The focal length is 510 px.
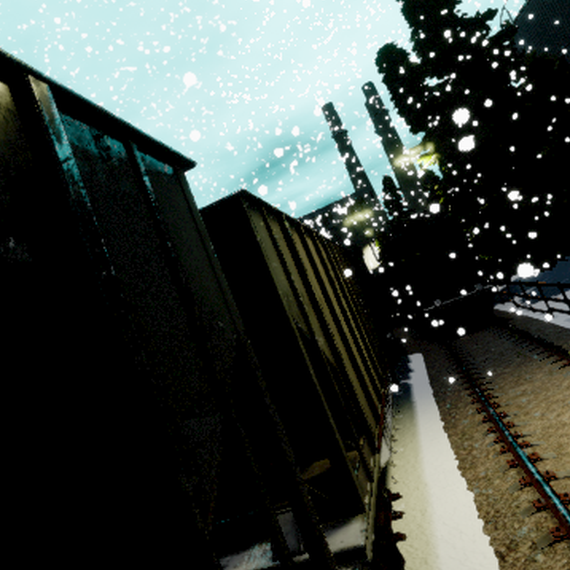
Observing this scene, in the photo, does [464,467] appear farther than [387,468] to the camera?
No

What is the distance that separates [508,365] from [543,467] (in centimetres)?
687

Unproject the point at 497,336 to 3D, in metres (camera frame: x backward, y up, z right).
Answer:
(-18.64, -1.72, 7.22)

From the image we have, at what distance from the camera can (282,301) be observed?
4.43 meters

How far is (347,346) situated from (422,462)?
12.0 feet

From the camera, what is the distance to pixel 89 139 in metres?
2.17

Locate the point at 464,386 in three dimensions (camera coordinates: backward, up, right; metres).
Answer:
(-13.47, -2.49, 4.40)

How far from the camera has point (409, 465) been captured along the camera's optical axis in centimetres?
932

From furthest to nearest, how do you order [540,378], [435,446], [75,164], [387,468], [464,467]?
1. [540,378]
2. [435,446]
3. [387,468]
4. [464,467]
5. [75,164]

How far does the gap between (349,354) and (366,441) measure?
4.73ft

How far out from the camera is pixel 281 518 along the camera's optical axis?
4.23m

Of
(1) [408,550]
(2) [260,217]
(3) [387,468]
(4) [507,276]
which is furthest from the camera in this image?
(4) [507,276]

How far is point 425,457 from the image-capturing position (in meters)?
9.50

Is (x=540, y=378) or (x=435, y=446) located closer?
(x=435, y=446)

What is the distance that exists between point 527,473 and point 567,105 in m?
17.7

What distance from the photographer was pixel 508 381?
12499mm

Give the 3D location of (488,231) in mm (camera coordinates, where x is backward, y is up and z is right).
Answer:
(-29507, 3069, 11047)

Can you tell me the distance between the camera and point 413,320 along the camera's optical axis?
34909mm

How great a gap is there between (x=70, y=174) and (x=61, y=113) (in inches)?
17.5

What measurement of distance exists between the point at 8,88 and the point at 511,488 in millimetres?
7600

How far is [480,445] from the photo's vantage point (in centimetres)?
923

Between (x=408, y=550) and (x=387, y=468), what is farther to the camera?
(x=387, y=468)

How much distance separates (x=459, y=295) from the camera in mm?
22622
